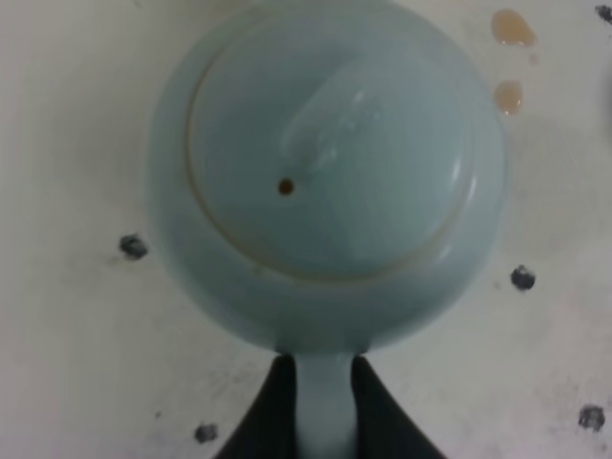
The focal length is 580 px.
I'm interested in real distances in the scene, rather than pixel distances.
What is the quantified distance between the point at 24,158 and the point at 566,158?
0.729 feet

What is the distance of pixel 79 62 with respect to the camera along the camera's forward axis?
0.242 meters

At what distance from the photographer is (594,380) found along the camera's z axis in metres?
0.236

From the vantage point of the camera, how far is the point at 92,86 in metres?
0.241

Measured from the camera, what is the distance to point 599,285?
239 millimetres

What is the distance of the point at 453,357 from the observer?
0.771 ft

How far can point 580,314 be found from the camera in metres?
0.237

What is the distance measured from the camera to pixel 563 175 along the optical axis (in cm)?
24.2

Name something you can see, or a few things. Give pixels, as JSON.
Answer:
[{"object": "teapot", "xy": [330, 162]}]

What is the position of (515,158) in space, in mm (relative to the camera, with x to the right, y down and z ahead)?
(87, -28, 242)

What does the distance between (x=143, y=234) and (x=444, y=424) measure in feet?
0.466

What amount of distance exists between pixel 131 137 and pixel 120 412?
0.110 metres

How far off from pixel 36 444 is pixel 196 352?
7.1 cm

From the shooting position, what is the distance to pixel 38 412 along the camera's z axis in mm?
230

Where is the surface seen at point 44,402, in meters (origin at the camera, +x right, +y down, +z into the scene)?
(-0.103, 0.069, 0.231)
